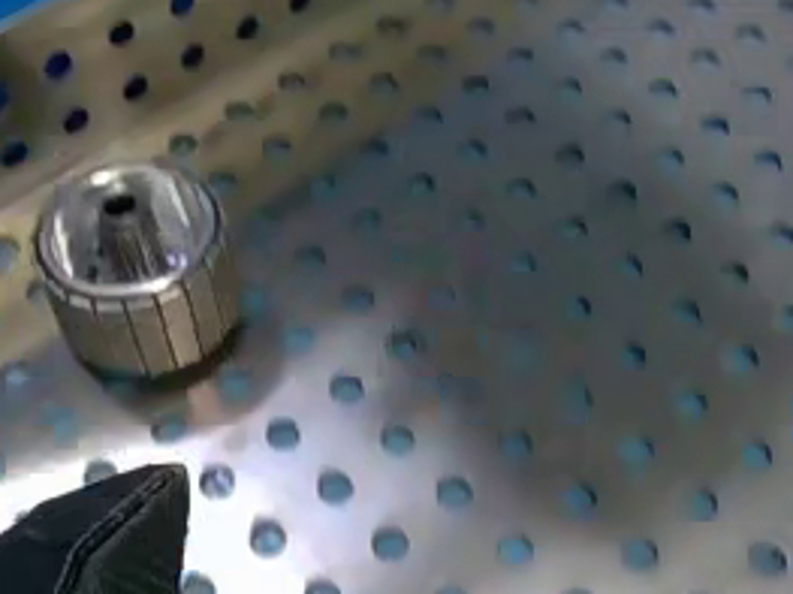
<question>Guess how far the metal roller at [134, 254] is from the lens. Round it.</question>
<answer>0.21 m</answer>
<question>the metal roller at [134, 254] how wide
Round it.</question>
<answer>0.03 m</answer>
